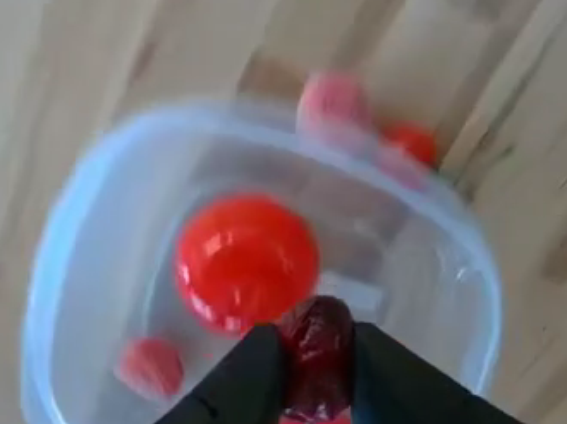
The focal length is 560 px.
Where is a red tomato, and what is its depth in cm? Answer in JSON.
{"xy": [248, 261], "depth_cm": 20.5}
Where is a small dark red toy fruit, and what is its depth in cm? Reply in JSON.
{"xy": [320, 333], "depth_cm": 10.0}
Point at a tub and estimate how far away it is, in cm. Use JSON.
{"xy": [71, 285], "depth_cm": 26.7}
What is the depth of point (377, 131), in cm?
22.5
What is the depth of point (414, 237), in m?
0.232
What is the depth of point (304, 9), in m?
0.218
